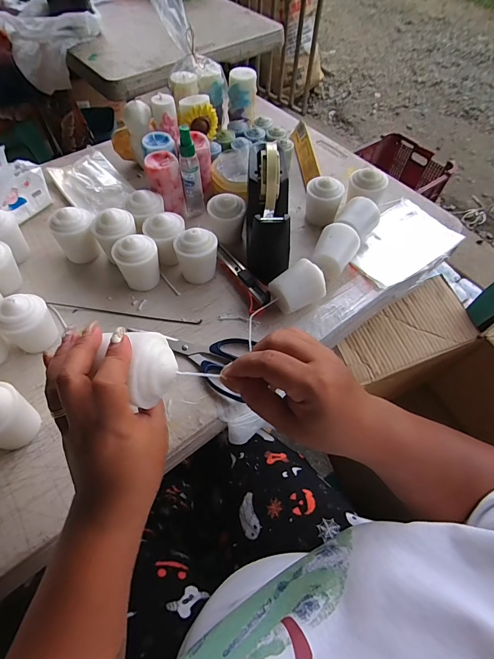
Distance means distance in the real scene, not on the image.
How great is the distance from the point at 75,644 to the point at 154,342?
20.4 centimetres

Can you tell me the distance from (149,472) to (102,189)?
1.665ft

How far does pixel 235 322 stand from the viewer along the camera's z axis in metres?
0.462

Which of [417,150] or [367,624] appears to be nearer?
[367,624]

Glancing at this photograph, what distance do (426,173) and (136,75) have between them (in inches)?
50.24

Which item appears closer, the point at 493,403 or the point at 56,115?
the point at 493,403

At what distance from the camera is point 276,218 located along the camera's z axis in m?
0.424

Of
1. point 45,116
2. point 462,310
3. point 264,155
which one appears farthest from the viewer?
point 45,116

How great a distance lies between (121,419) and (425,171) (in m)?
1.759

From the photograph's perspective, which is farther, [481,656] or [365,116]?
[365,116]

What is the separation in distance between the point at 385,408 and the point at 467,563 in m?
0.108

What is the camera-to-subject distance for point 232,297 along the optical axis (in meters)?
0.485

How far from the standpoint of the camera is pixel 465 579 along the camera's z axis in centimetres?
21.6

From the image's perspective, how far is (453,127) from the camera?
222.0cm

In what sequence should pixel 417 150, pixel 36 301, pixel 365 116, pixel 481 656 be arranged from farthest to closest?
pixel 365 116
pixel 417 150
pixel 36 301
pixel 481 656

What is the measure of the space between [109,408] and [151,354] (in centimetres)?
4.8

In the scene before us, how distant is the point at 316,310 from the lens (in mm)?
472

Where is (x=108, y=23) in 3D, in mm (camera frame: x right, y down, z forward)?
(-403, -894, 1015)

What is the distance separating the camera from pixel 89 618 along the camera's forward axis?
232 millimetres

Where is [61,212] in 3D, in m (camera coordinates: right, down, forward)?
(-0.250, -0.158, 0.469)

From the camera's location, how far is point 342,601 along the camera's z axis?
0.751 ft

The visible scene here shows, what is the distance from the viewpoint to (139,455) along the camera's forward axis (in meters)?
0.240

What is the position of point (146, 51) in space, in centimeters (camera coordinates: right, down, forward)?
(-26.7, -73.7, 92.3)
